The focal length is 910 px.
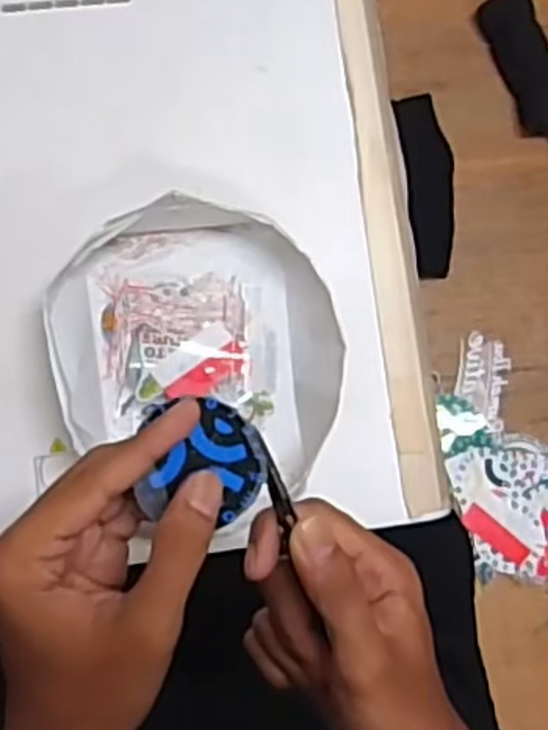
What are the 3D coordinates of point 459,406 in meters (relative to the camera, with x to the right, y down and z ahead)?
(0.154, 0.035, 0.761)

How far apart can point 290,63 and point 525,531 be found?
1.360ft

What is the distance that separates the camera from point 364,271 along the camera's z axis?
59.0 centimetres

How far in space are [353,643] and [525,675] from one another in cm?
43.1

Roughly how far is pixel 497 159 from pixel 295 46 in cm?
26.6

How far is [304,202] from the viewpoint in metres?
0.59

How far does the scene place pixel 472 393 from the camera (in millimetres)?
764

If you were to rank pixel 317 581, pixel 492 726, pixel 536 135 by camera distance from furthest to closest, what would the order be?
pixel 536 135 → pixel 492 726 → pixel 317 581

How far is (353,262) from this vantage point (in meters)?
0.59

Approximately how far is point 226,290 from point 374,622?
0.26 m

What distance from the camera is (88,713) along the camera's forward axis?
34.0 centimetres

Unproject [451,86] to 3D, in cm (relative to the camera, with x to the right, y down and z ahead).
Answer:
(15.4, -24.1, 80.1)

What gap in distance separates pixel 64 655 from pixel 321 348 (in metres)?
0.27

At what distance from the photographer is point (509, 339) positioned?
30.65 inches

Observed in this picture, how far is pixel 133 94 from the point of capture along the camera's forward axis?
23.43 inches

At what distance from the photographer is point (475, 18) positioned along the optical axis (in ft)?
2.66

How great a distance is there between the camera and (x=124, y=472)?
1.137 feet

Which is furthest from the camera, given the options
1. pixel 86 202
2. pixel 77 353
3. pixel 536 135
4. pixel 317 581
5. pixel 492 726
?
pixel 536 135

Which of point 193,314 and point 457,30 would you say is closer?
point 193,314

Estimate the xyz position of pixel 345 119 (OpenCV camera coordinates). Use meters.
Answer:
(0.047, -0.160, 0.603)

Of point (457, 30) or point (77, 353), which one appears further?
point (457, 30)

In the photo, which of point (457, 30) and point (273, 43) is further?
point (457, 30)

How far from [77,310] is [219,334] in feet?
0.29
